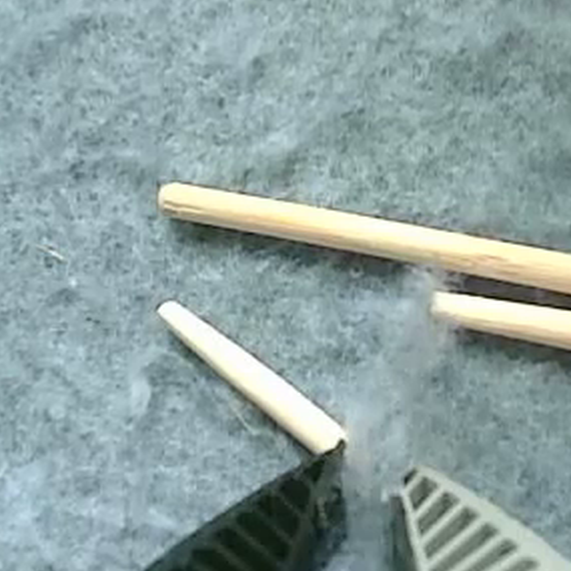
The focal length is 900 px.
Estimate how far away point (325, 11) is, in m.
0.150
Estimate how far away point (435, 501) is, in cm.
11.5
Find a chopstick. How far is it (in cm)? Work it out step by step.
Location: (249, 373)
Endpoints: (161, 304), (336, 447)
Size in pixels = √((336 - 161)² + (447 - 304)²) = 226 px
Actual size ≈ 3.8 cm
Depth = focal length · actual size / size in pixels = 900 · 3.8 / 226 = 15.1 cm
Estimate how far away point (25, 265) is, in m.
0.156
